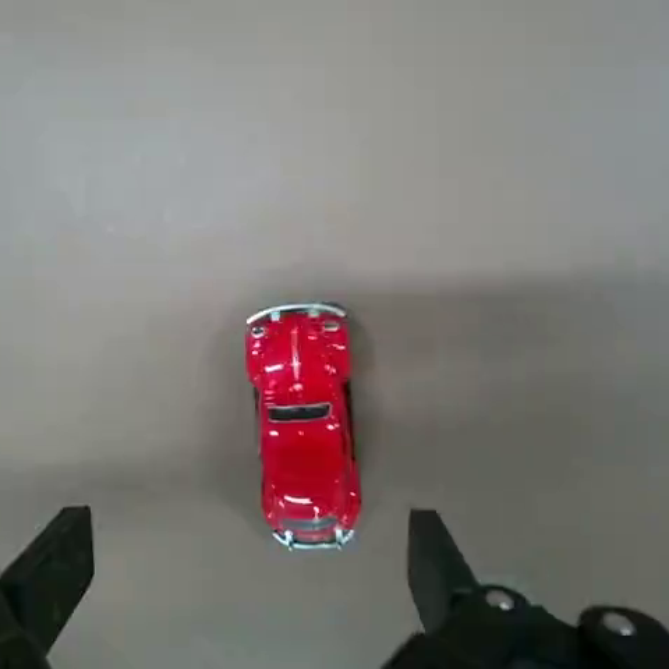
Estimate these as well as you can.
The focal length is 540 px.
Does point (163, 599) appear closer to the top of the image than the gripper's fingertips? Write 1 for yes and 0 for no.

0

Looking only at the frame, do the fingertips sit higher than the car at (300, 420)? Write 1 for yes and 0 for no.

0

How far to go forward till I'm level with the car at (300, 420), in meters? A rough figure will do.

approximately 0.08 meters

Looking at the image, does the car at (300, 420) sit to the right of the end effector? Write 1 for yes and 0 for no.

1

